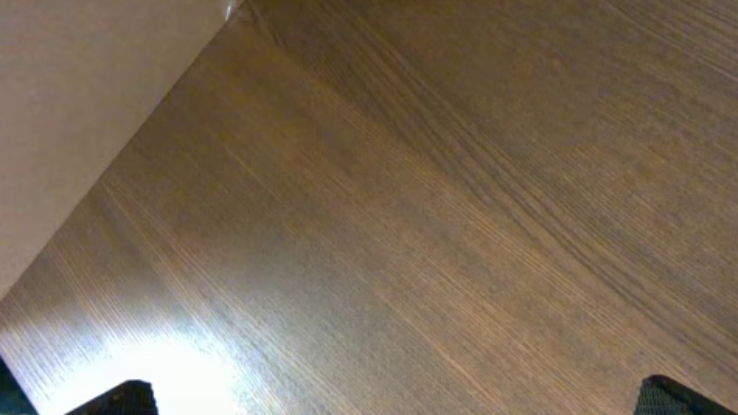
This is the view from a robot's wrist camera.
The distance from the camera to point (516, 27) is 39.0cm.
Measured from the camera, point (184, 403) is 40.7cm away.
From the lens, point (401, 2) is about 43.0cm away.
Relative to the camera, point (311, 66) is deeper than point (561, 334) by 12.0cm.
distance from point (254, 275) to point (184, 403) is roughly 11.6cm
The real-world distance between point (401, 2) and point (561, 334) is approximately 29.5cm.
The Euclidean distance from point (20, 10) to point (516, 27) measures 35.0cm.
